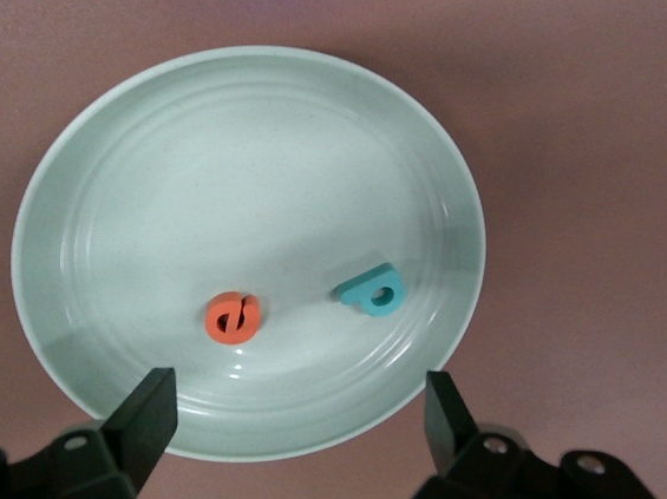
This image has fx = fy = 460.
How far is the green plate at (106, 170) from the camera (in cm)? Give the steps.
Actual size ≈ 19.3 cm
Edges: (12, 254), (484, 254)
Apparent size = 484 - 12 = 472 px
Depth = focal length * actual size / apparent size = 460 * 19.3 / 472 = 18.8 cm
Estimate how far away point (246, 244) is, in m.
0.211
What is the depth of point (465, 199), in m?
0.201
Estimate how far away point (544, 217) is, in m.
0.241
